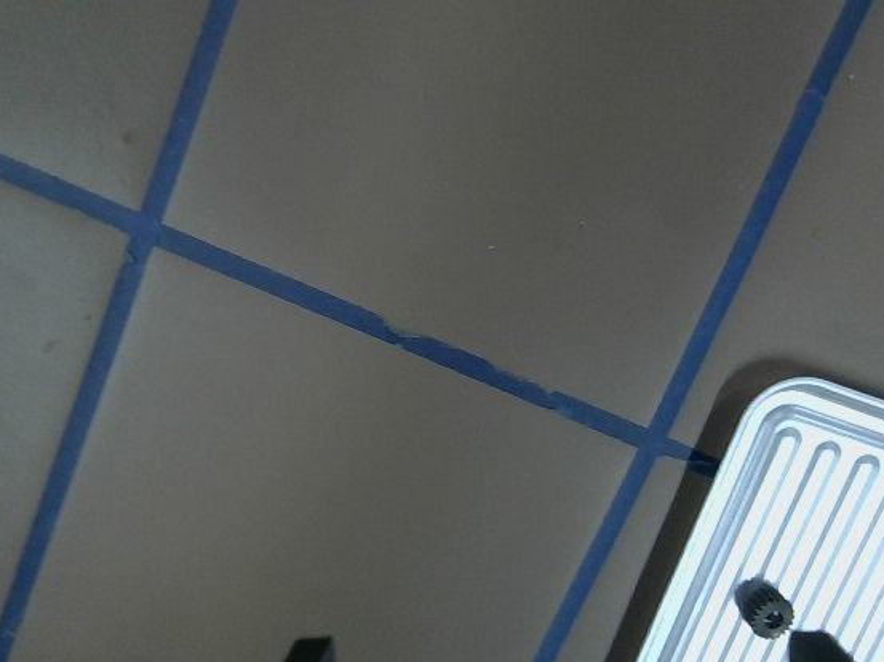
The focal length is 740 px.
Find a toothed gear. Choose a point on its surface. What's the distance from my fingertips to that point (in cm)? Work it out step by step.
Where the fingertips would meet: pixel (556, 651), depth ≈ 16.0 cm
Toothed gear: pixel (768, 608), depth ≈ 34.7 cm
Ahead = object depth − fingertip depth = 34.7 − 16.0 = 18.7 cm
Right of the fingertips ≈ 11.2 cm
Down from the fingertips ≈ 4.7 cm
Total distance = √(ahead² + right² + down²) = √(18.7² + 11.2² + 4.7²) = 22.3 cm
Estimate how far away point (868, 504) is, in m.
0.349
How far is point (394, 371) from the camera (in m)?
0.330
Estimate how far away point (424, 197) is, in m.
0.316
